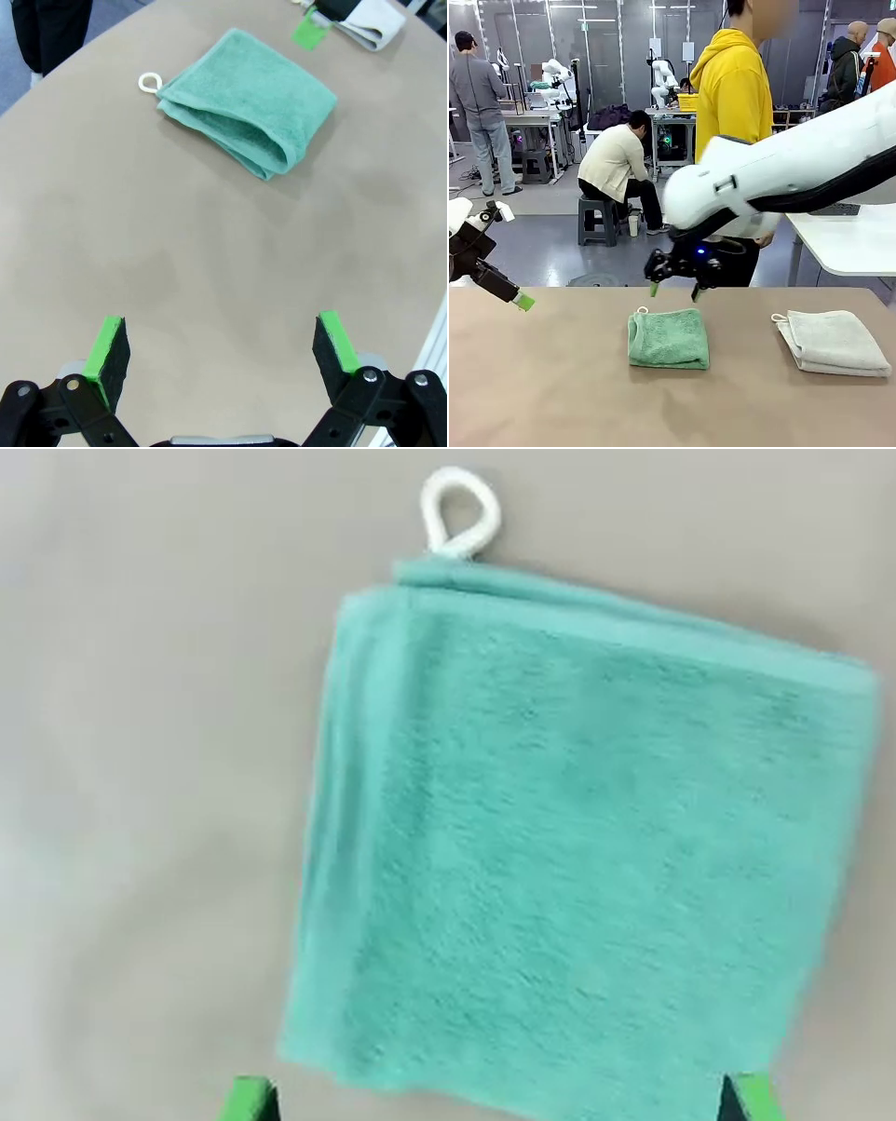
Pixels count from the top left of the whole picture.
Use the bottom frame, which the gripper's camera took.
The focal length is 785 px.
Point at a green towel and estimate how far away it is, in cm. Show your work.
Location: (583, 874)
Endpoints: (317, 763), (837, 902)
Size in pixels = sqrt((837 - 317)^2 + (902 - 763)^2) = 538 px
Physical size ≈ 17.9 cm
Depth = focal length * physical size / size in pixels = 785 * 17.9 / 538 = 26.1 cm
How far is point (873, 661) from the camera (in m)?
0.216
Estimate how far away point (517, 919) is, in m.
0.263
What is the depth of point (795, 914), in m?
0.228
